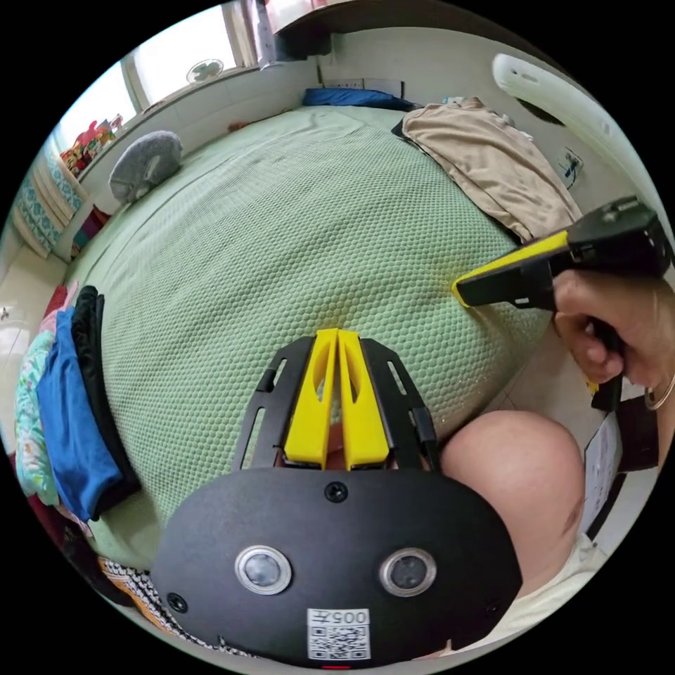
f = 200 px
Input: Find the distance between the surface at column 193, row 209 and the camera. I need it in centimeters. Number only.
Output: 26.9
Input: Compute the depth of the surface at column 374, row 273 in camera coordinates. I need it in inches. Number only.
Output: 7.1
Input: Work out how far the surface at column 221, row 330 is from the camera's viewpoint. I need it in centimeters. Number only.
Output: 18.2
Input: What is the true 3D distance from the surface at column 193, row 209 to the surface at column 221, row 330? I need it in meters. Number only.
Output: 0.309
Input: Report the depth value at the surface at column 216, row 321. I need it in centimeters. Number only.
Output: 18.6
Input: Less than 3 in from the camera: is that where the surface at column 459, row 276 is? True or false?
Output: false
